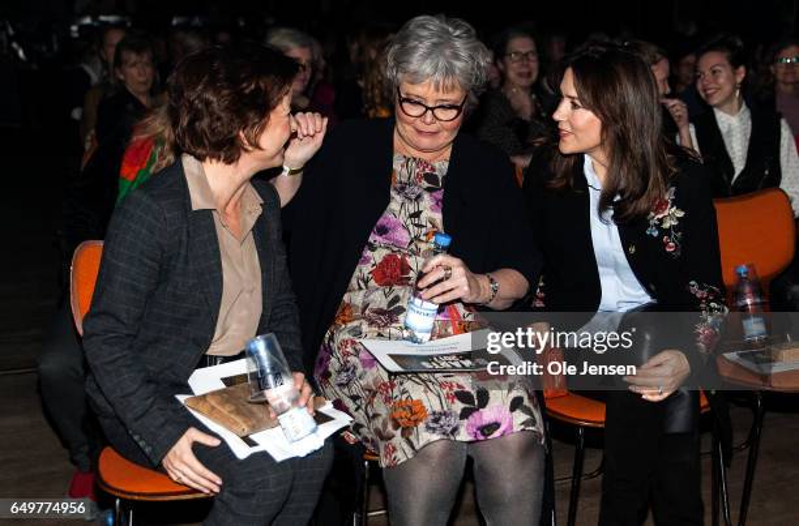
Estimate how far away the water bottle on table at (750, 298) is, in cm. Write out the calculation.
Edges: (747, 264), (752, 342)
Real span: about 24.1 cm
Span in the image = sqrt((752 - 747)^2 + (342 - 264)^2) = 78 px
Focal length: about 1030 px
Depth = focal length * real span / span in the image = 1030 * 24.1 / 78 = 318.2 cm
